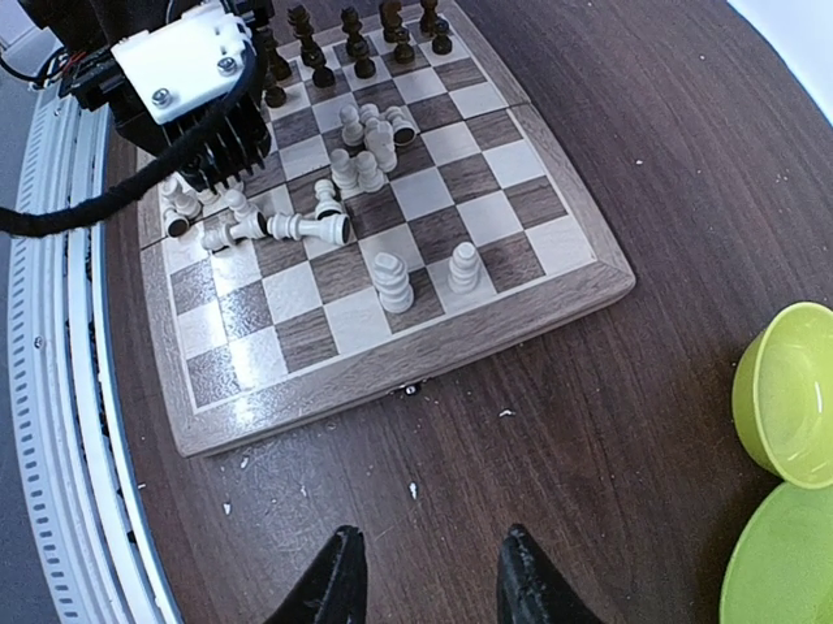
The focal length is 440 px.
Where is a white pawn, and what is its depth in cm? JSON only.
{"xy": [392, 280], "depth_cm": 22.4}
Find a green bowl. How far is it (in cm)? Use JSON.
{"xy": [782, 393], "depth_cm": 22.7}
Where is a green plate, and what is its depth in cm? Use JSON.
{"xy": [768, 546], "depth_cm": 20.4}
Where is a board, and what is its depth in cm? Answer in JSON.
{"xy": [276, 337], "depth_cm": 23.9}
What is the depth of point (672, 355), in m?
0.249
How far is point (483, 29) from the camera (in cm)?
33.5
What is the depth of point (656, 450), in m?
0.234
